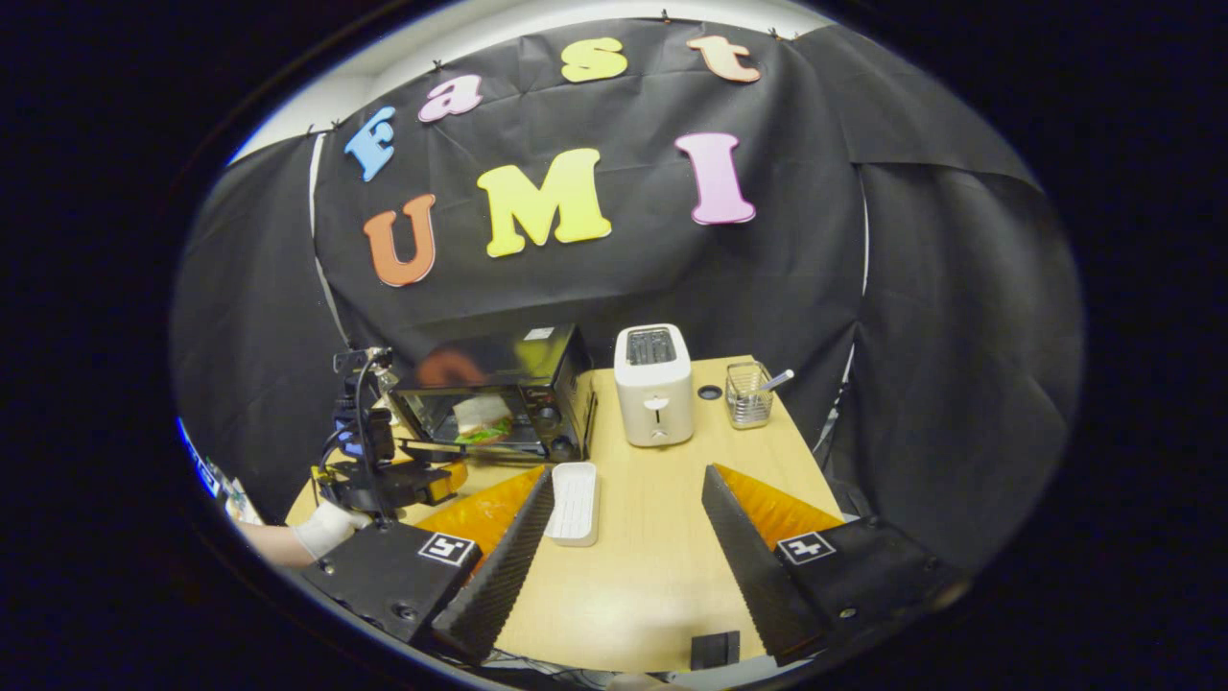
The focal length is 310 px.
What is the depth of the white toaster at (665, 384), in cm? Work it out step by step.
Real size ≈ 11.7 cm
Opposite edges: (618, 390), (691, 381)
Size in the image = √((691 − 618)² + (390 − 381)²) = 74 px
Distance = focal length × real size / size in the image = 310 × 11.7 / 74 = 49.0 cm
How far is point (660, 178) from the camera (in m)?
0.67
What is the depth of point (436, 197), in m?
0.70
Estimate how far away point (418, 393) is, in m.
0.45
